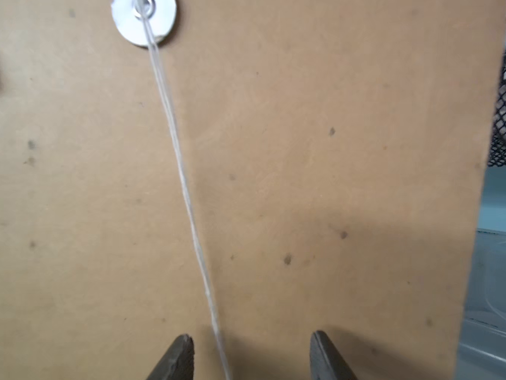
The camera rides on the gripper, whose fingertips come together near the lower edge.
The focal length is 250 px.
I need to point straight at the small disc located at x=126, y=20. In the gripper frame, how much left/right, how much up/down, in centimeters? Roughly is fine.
5 centimeters to the left, then 11 centimeters up
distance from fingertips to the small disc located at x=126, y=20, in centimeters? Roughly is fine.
~13 centimeters
